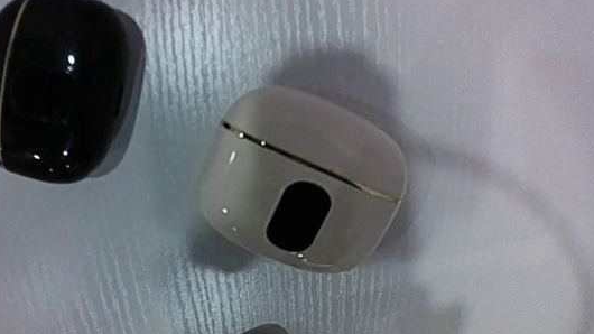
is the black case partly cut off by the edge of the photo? Yes, at the left edge.
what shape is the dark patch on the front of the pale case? It's an elongated oval, like a pill with rounded ends.
Distance between the closed black case at pixel (56, 86) and the white case at pixel (303, 179) please
Answer in centimetres. Just the number. 6.7
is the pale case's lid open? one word No
Give me the range from the camera to the closed black case at pixel (56, 86). Answer in centimetres. Just the number. 8.6
Can you estimate how wide the white case at pixel (303, 179) actually is (centimetres)? Just the number. 5.2
